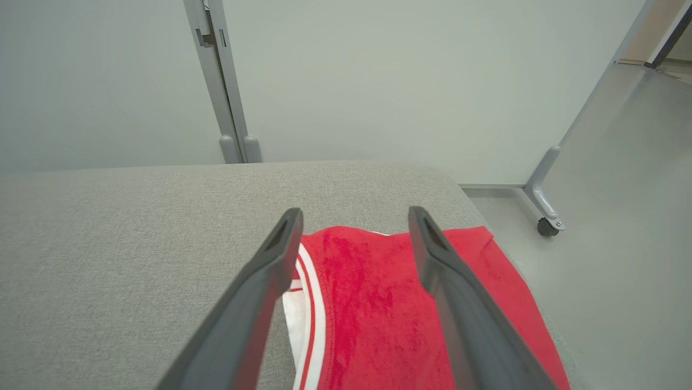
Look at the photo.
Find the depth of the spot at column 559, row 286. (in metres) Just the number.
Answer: 0.710
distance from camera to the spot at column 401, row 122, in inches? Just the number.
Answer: 30.4
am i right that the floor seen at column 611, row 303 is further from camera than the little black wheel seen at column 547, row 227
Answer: Nope
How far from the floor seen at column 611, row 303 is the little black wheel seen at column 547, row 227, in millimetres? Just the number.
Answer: 261
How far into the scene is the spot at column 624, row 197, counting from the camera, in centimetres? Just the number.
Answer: 96.0
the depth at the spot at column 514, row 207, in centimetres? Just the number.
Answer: 99.8
